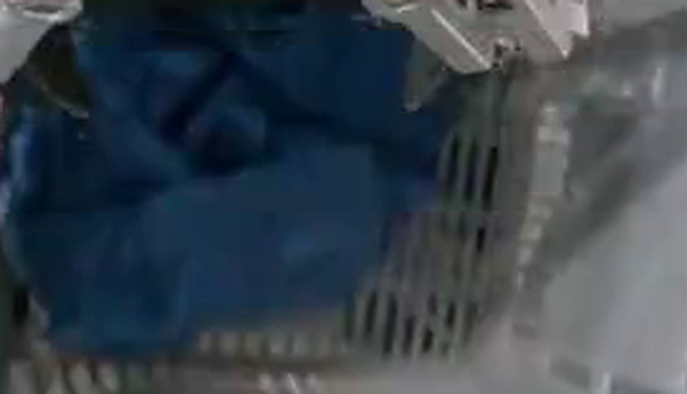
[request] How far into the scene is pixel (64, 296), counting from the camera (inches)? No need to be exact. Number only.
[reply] 17
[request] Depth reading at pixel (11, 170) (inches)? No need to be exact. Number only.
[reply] 17
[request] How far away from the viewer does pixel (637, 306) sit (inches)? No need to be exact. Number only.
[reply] 21
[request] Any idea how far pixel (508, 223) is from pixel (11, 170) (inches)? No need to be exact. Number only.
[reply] 13
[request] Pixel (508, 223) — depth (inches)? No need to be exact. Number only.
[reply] 24
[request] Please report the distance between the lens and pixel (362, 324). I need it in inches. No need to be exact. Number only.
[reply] 23
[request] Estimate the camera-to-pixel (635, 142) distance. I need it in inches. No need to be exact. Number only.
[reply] 22
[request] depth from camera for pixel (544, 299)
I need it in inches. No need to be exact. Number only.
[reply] 23
